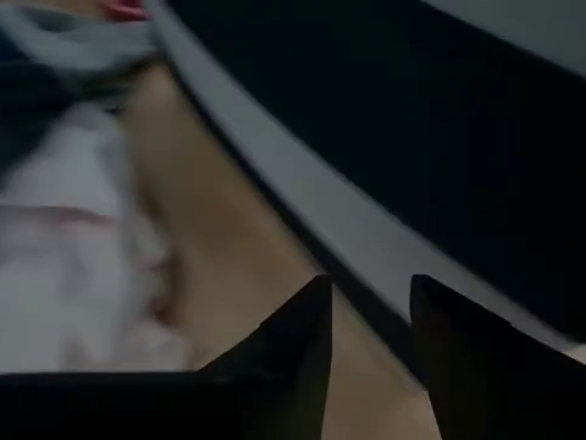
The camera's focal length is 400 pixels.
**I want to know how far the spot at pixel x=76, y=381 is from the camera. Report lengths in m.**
around 0.038 m

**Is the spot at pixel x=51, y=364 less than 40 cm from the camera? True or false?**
true

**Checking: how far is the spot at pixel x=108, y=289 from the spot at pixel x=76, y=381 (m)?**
around 0.194 m

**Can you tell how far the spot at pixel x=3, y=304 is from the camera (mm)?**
around 203 mm

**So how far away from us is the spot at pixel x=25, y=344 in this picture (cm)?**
around 20.0 cm

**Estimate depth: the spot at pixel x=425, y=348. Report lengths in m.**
around 0.089 m

